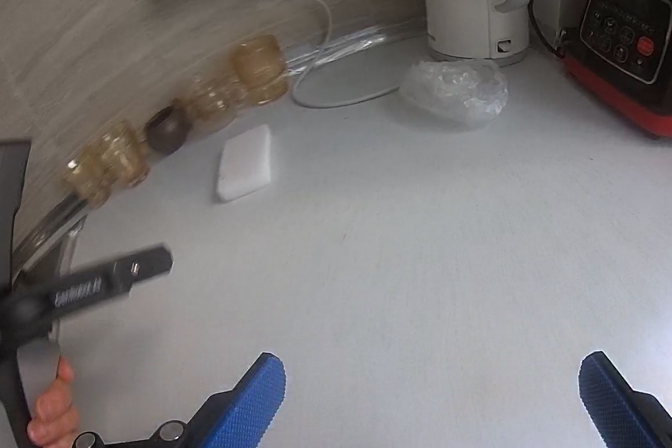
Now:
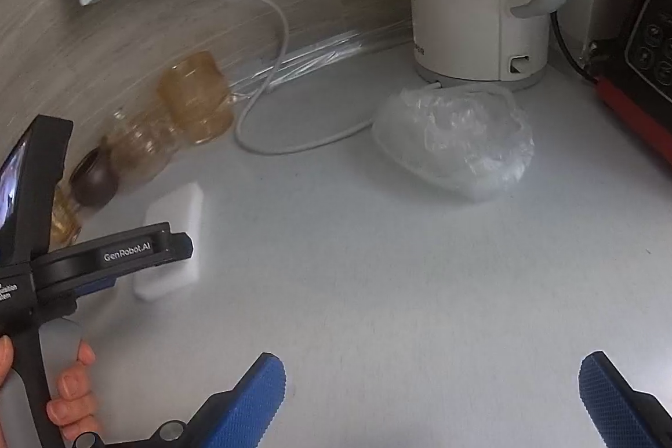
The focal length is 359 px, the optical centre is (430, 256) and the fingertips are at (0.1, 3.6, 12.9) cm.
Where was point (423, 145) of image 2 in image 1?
[434, 94]
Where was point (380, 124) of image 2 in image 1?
[404, 86]
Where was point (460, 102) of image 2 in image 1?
[460, 69]
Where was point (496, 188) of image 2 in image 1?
[483, 119]
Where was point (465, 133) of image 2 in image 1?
[463, 87]
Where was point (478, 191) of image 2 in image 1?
[471, 119]
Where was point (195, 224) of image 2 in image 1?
[268, 149]
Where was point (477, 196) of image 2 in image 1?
[470, 123]
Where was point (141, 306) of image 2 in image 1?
[219, 207]
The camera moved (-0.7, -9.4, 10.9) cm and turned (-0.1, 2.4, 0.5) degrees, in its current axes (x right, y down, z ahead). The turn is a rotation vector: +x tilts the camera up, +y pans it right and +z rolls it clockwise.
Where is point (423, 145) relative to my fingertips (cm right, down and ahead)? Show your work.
In image 1: (434, 94)
Lens distortion: too large to triangulate
Depth ≈ 24.0 cm
Right of the camera ≈ -0.5 cm
Down from the camera ≈ -7.7 cm
From the fingertips = (right, down, depth) - fingertips = (-0.5, -7.7, 24.0) - (0.1, 3.6, 12.9) = (-0.6, -11.3, 11.1) cm
Between the fingers? no
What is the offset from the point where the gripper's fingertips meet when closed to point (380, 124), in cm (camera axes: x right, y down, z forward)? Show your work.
In image 1: (404, 86)
Lens distortion: too large to triangulate
Depth ≈ 27.0 cm
Right of the camera ≈ -4.1 cm
Down from the camera ≈ -10.5 cm
From the fingertips = (right, down, depth) - fingertips = (-4.1, -10.5, 27.0) - (0.1, 3.6, 12.9) = (-4.2, -14.1, 14.1) cm
Between the fingers? no
